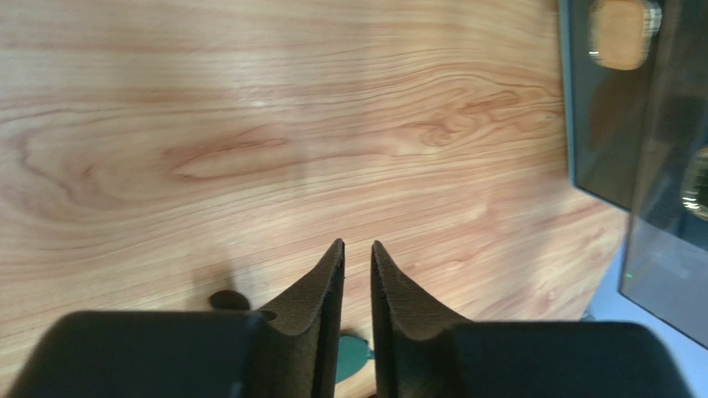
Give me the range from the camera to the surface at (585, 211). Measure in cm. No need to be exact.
38cm.
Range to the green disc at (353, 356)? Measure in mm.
252mm.
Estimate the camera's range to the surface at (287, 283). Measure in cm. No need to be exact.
20cm.
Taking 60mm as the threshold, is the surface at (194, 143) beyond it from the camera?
Yep.
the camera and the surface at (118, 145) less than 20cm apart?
Yep.
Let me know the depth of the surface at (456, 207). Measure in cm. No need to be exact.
25cm.
